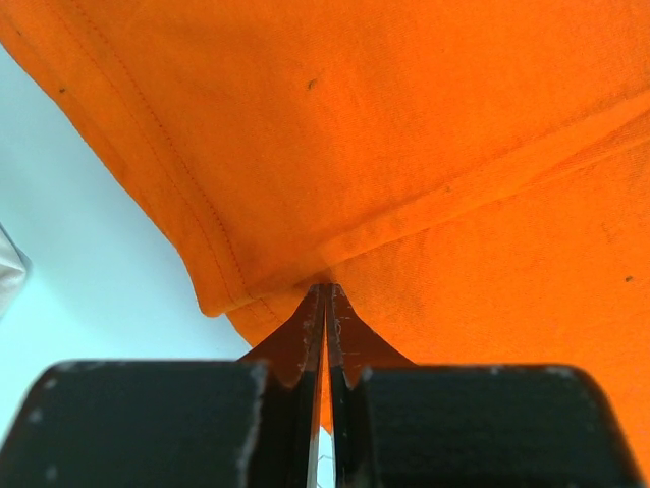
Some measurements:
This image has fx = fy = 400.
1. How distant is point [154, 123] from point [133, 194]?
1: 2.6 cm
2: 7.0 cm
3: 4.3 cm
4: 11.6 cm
1
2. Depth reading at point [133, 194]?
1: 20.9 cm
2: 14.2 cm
2
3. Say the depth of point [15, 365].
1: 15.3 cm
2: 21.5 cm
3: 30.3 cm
2
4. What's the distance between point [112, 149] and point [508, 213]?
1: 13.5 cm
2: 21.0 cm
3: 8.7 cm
1
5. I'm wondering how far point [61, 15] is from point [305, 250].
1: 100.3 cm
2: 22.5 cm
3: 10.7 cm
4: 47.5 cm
3
